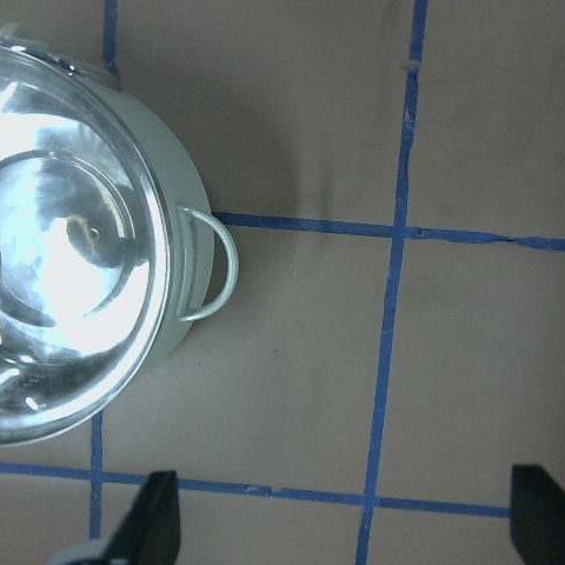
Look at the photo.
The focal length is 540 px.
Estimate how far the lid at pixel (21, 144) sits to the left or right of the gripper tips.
21.5 cm left.
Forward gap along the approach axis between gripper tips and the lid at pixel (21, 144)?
Around 24.7 cm.
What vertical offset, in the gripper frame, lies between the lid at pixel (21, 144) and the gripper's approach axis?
13.6 cm up.
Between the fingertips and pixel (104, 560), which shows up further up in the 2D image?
The fingertips.
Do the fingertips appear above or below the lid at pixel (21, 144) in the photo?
Below.
